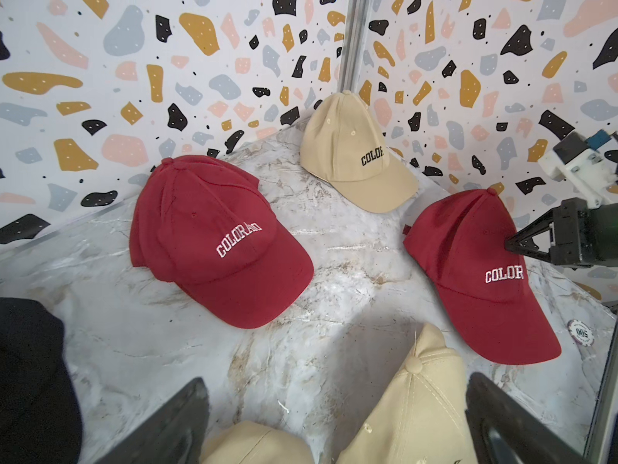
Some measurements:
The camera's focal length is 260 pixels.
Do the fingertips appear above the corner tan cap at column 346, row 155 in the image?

no

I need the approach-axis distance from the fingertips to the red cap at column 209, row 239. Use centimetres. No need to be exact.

24 cm

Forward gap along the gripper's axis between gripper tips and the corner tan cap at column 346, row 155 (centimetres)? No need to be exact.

45 cm

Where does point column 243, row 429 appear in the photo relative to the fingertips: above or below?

below

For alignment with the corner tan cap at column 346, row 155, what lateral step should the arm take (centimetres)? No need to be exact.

2 cm right

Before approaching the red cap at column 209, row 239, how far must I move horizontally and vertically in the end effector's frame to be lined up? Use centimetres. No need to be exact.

16 cm left and 6 cm down

